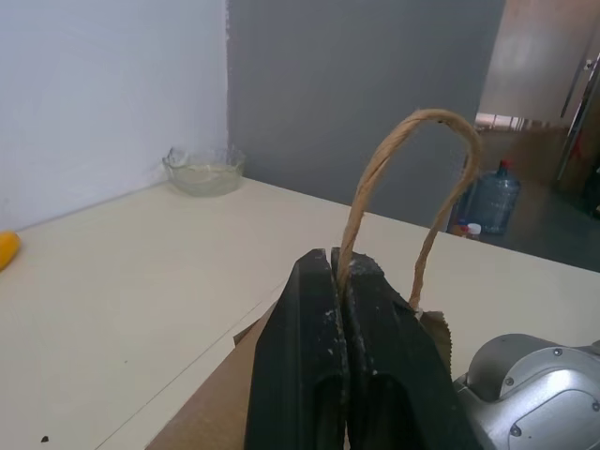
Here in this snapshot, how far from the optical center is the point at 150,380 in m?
0.33

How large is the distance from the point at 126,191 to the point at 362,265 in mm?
781

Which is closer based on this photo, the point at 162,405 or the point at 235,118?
the point at 162,405

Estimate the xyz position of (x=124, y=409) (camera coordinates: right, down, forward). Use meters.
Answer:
(-0.149, 0.154, 0.304)

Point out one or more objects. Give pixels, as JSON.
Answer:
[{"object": "water bottle", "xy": [494, 197]}]

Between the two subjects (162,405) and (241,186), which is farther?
(241,186)

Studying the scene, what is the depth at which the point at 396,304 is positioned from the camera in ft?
0.23

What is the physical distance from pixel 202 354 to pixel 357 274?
1.084 ft

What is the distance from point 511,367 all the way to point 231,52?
91.0 cm

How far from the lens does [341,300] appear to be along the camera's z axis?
0.238ft

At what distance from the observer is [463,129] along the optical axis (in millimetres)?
90

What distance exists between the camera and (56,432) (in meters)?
0.28

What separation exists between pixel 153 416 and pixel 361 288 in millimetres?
302

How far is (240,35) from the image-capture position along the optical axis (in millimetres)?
865

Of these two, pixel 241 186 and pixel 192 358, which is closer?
pixel 192 358

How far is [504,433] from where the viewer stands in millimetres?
176

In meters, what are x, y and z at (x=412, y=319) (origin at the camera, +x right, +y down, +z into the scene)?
(0.020, 0.017, 0.066)

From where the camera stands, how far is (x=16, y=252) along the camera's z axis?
0.52 metres
